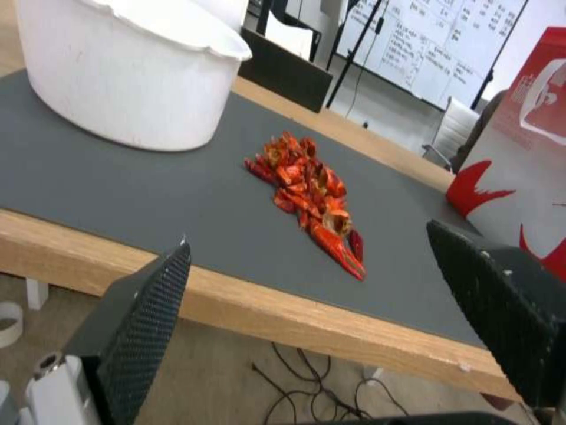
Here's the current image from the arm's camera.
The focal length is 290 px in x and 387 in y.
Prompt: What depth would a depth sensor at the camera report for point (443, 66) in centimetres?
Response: 258.6 cm

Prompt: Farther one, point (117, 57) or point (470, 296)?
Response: point (117, 57)

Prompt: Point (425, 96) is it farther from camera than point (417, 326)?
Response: yes

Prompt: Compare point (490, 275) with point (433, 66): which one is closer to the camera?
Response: point (490, 275)

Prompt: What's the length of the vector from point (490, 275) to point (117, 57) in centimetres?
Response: 26.3 cm

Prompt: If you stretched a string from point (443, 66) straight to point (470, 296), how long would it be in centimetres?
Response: 303.9 cm

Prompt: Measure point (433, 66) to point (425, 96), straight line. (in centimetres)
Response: 20.0 cm

